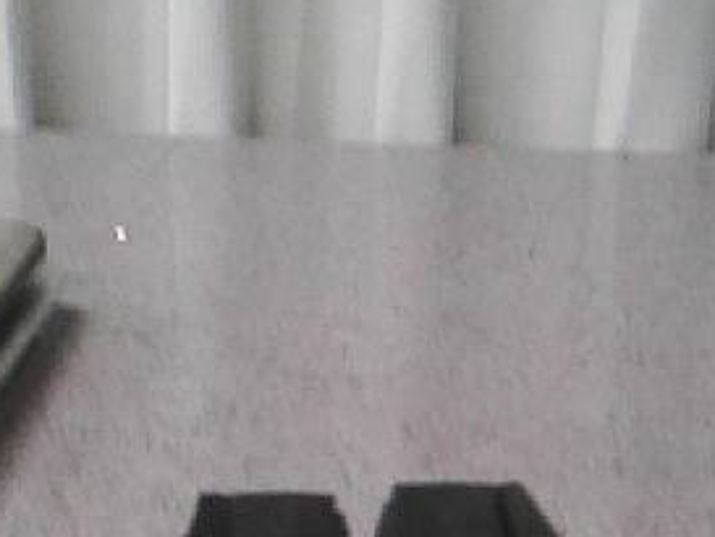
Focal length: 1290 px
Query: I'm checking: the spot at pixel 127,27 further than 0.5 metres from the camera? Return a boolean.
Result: true
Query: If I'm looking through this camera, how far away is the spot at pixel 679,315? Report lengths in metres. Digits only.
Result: 0.531
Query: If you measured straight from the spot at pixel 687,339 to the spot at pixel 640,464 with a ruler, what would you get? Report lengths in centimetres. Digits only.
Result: 11.5
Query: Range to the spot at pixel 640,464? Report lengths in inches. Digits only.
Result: 16.0
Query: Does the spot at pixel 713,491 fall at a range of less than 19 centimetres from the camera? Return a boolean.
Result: false
